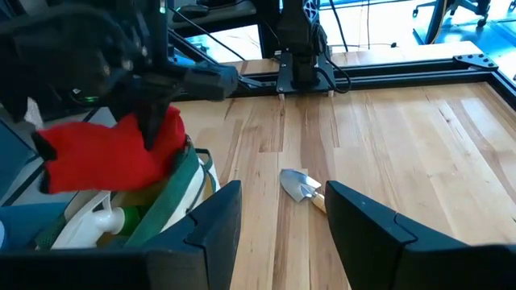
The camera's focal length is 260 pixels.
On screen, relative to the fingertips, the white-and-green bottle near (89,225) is lower.
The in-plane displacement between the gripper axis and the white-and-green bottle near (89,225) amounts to 0.17 metres left and 0.10 metres down.
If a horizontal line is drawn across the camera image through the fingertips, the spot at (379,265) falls below it.
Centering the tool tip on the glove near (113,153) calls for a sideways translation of 0.14 metres left.
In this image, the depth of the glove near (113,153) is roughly 0.23 metres.
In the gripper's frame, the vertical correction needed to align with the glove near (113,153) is 0.03 metres down.
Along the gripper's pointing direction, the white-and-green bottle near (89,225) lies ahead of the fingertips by 0.10 metres.
